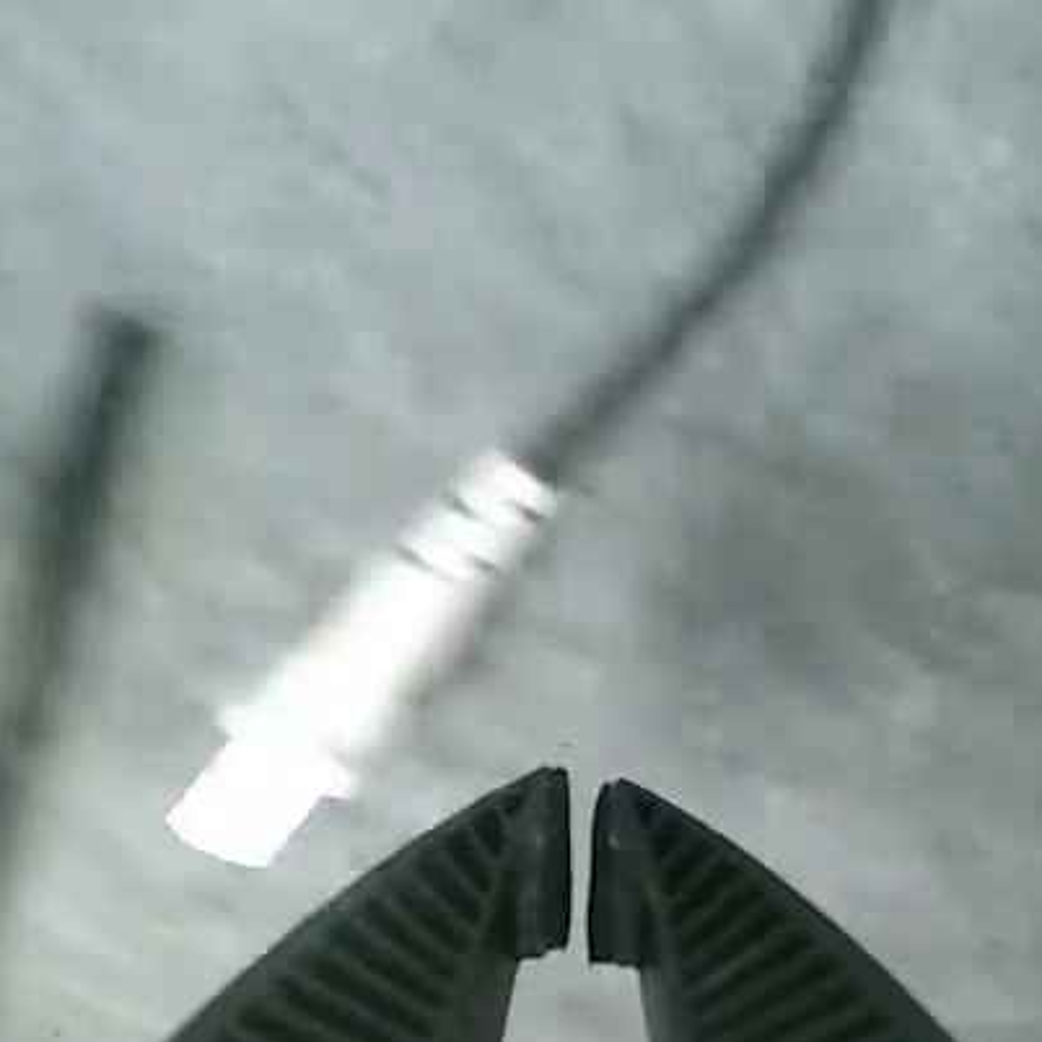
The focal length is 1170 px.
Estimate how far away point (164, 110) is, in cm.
12.5
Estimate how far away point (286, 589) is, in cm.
14.1
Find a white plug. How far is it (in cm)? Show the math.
Location: (413, 607)
Edges: (323, 622), (408, 705)
Span in the image = √((408 - 323)² + (705 - 622)²) = 119 px
Actual span ≈ 1.5 cm
Distance = focal length · actual span / span in the image = 1170 · 1.5 / 119 = 14.7 cm
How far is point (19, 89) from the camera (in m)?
0.124
